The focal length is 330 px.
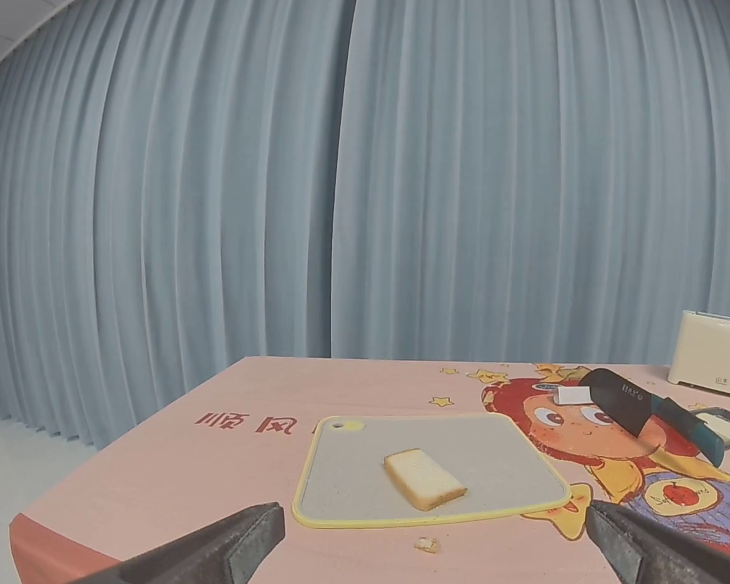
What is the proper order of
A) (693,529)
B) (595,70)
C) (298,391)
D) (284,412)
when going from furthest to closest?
(595,70) → (298,391) → (284,412) → (693,529)

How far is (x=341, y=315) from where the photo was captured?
3.934 ft

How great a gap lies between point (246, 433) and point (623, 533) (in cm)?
41.5

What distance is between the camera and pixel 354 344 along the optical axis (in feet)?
4.014

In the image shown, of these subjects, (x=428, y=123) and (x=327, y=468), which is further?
(x=428, y=123)

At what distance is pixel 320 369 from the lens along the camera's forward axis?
650mm

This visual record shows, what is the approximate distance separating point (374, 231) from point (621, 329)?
3.489ft

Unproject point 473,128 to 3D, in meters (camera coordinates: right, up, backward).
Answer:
(0.369, 0.605, -1.104)

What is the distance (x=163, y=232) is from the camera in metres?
1.338

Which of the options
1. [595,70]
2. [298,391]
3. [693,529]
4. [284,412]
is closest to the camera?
[693,529]

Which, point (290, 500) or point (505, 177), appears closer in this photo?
point (290, 500)

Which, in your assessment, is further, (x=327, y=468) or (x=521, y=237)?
(x=521, y=237)

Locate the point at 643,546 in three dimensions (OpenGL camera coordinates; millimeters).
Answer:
(62, -56, -43)

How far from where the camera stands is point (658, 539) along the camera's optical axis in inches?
1.60

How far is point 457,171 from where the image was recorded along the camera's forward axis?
1115 millimetres

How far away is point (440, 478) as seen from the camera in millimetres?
261

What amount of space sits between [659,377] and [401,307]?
0.856 metres

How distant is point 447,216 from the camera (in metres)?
1.138

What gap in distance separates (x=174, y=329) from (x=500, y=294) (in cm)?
136.0

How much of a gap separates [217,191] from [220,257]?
0.848ft

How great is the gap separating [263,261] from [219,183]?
0.367 m

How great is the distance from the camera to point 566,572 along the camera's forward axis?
0.146 meters

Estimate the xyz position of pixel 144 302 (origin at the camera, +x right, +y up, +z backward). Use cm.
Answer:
(-98.5, -1.6, -135.9)
